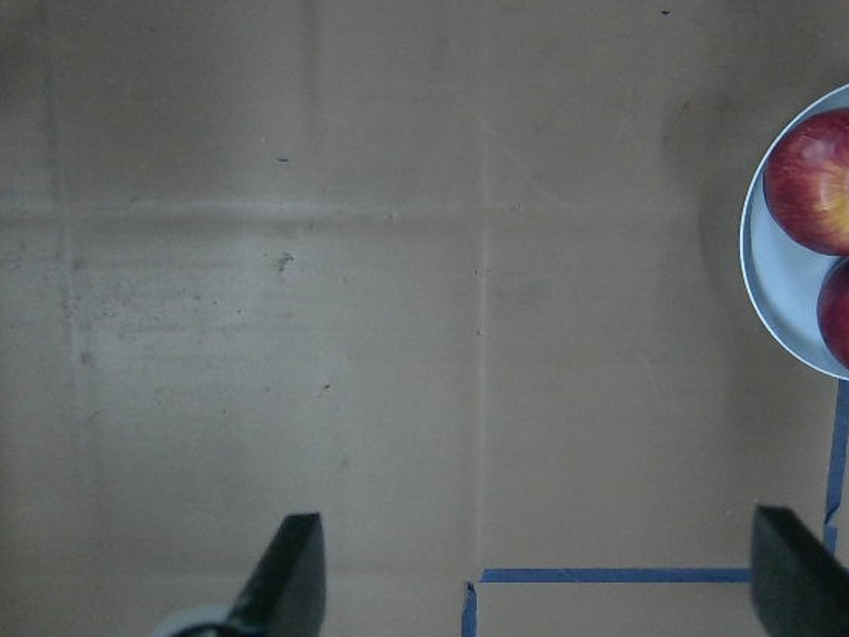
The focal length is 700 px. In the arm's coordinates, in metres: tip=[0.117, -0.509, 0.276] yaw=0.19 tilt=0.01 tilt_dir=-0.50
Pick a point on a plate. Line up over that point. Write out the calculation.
Plate: pixel (783, 273)
Going straight down, the gripper lands at: (498, 324)
Error right in the picture ≈ 0.171 m
Error up in the picture ≈ 0.030 m
Picture right, in the arm's axes = (cos(yaw), sin(yaw)) = (cos(0.19), sin(0.19)) = (0.982, 0.189)
Picture up, in the arm's axes = (-sin(yaw), cos(yaw)) = (-0.189, 0.982)
Move = error right × picture right + error up × picture up = 0.171 × (0.982, 0.189) + 0.030 × (-0.189, 0.982) = (0.162, 0.062) m
Target = tip + move = (0.117, -0.509) + (0.162, 0.062) = (0.279, -0.447) m
Length of the move = √(0.162² + 0.062²) = 0.173 m
Lined up before moving (within 0.02 m)? 0.173 ≥ 0.02, so no
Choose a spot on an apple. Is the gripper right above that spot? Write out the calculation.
Apple: pixel (846, 176)
Going straight down, the gripper lands at: (498, 324)
Error right in the picture ≈ 0.174 m
Error up in the picture ≈ 0.086 m
Picture right, in the arm's axes = (cos(yaw), sin(yaw)) = (cos(0.19), sin(0.19)) = (0.982, 0.189)
Picture up, in the arm's axes = (-sin(yaw), cos(yaw)) = (-0.189, 0.982)
Move = error right × picture right + error up × picture up = 0.174 × (0.982, 0.189) + 0.086 × (-0.189, 0.982) = (0.155, 0.117) m
Target = tip + move = (0.117, -0.509) + (0.155, 0.117) = (0.272, -0.392) m
Length of the move = √(0.155² + 0.117²) = 0.194 m
Lined up (within 0.02 m)? 0.194 ≥ 0.02, so no
